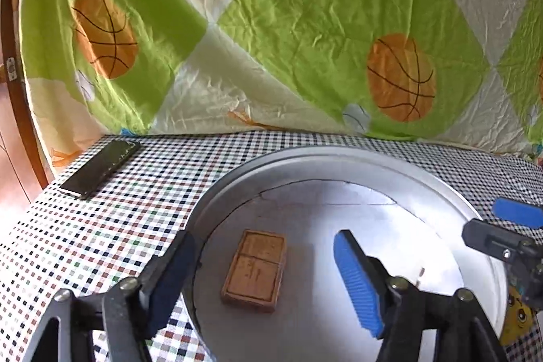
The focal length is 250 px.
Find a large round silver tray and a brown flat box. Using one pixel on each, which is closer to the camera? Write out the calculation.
Large round silver tray: at (351, 157), depth ~ 27.3 cm
Brown flat box: at (254, 272), depth ~ 18.4 cm
Compare the depths: 18.4 < 27.3
Answer: brown flat box
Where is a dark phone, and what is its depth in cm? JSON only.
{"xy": [103, 169], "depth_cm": 32.8}
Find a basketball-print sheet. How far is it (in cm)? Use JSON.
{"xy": [311, 16], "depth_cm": 30.8}
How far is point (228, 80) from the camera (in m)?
0.387
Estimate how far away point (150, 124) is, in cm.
39.8
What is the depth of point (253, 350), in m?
0.140
